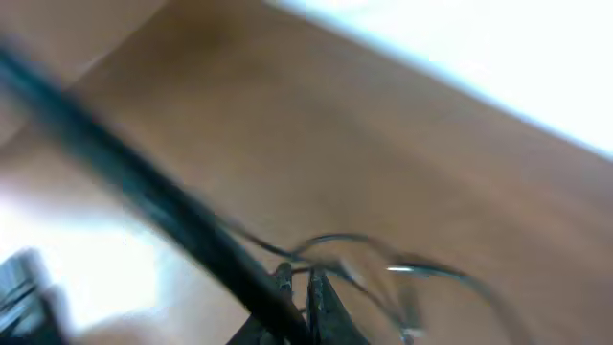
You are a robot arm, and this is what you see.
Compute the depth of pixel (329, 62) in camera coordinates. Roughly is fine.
Around 61cm

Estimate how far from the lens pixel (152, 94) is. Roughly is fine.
Around 71cm

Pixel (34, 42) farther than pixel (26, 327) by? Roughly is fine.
Around 22cm

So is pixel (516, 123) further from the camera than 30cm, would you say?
Yes

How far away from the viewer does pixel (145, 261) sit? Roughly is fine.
Around 52cm

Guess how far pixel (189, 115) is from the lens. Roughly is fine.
Around 65cm

